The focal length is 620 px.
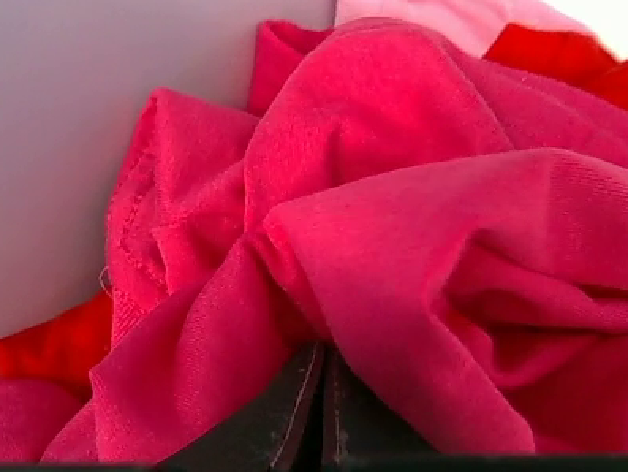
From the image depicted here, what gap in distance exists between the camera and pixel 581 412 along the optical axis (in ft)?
0.378

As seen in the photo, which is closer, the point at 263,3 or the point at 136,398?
the point at 136,398

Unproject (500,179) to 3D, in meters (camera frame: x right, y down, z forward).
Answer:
(0.033, -0.010, 0.110)

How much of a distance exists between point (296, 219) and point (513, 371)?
5.2 cm

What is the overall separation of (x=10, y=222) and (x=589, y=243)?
119mm

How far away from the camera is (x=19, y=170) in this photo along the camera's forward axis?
5.27 inches

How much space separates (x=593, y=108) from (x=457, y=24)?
79mm

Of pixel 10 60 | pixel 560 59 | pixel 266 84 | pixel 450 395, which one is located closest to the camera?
pixel 450 395

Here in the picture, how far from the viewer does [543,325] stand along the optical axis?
12.0 cm

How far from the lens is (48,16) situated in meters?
0.131

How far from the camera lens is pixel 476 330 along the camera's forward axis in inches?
4.56

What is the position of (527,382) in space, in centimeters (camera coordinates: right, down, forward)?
(4.2, 2.9, 11.8)

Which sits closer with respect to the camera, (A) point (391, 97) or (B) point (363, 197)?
(B) point (363, 197)

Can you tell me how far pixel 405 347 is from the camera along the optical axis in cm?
10.2

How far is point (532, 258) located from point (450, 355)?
1.11 inches

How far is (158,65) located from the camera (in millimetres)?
163

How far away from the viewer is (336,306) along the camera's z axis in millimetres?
110

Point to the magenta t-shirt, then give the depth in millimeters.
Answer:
(484, 258), 114 millimeters
